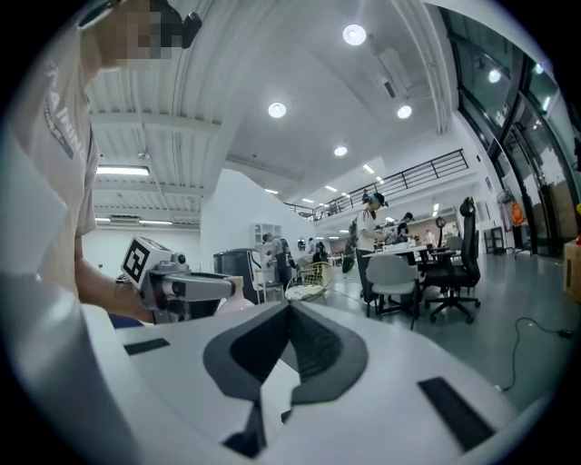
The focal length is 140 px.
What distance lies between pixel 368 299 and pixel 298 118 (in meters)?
5.61

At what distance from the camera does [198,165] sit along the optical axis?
213.9 cm

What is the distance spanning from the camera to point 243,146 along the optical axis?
5.13 m

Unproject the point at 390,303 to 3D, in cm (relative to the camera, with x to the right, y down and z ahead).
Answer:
(132.8, 95.7, 150.5)

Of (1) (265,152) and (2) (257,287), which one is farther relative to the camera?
(1) (265,152)

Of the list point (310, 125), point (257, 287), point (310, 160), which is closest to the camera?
point (257, 287)

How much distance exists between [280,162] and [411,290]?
6991mm

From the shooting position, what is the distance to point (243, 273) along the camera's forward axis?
7.673ft

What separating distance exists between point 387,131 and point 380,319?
21.764ft

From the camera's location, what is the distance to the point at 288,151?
5.70 m

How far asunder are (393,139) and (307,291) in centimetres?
695.7

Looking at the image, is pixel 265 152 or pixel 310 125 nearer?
pixel 310 125

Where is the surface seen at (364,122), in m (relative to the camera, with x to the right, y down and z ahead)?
(2.780, -4.306, 4.097)

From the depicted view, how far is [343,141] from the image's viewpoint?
5.15 metres

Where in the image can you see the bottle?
(233, 308)

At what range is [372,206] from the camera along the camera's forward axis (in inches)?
68.02

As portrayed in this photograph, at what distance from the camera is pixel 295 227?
16.397ft

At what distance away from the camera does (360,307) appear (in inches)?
68.23
